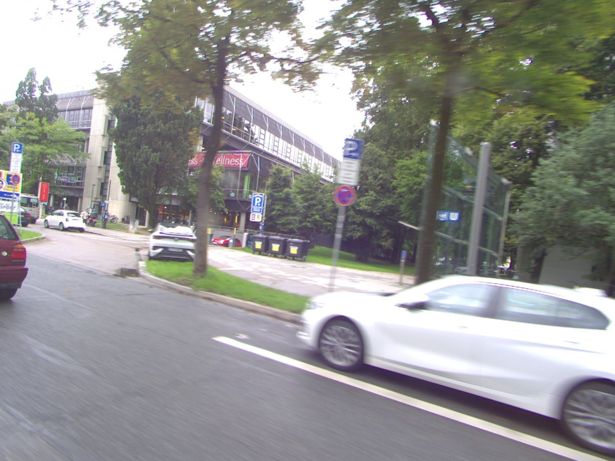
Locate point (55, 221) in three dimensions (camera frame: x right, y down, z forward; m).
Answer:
(-19.28, -0.68, 28.17)

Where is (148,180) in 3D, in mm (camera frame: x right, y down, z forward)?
(-14318, -4336, 33762)

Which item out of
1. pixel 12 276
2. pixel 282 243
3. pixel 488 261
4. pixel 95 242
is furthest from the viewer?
pixel 282 243

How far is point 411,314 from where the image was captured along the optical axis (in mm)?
4533

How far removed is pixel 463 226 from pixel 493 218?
1.24 meters

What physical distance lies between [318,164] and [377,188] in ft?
19.4

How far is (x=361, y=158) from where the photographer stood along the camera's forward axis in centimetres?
813

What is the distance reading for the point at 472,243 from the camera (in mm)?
14574

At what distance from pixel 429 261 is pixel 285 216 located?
23751mm

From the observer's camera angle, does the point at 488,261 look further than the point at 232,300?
Yes

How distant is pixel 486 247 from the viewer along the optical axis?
17.1 metres

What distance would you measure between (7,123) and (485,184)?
25.0 m

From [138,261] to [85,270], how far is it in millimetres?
4501

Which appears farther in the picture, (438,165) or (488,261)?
(488,261)

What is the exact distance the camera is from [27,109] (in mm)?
49156

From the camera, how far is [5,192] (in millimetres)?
17683

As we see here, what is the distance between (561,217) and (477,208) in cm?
354

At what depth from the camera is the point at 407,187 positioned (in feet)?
98.7

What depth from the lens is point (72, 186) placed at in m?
55.8

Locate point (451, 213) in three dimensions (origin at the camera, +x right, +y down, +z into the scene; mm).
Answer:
(5682, -643, 15299)

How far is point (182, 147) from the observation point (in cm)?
3521

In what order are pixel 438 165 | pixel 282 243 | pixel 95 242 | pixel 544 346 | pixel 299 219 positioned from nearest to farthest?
pixel 544 346
pixel 438 165
pixel 95 242
pixel 282 243
pixel 299 219

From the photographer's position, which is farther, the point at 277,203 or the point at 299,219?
the point at 299,219
